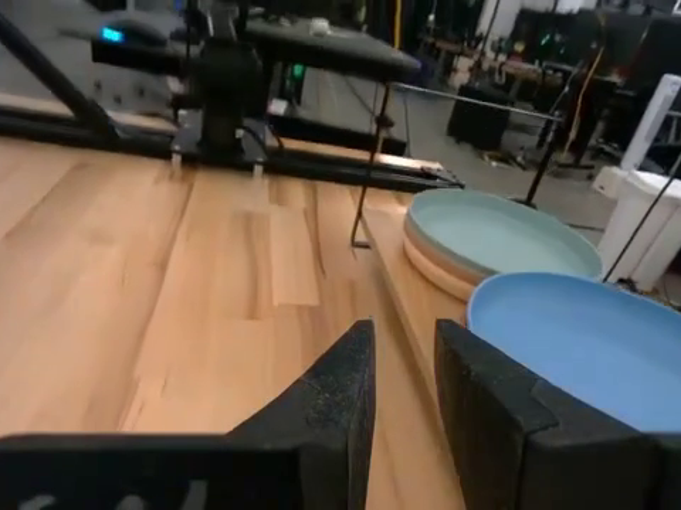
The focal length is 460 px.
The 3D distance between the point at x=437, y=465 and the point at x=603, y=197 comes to 429.0 cm.
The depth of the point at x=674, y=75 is 365.2 cm.
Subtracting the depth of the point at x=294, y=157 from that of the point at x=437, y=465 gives -40.4 cm.
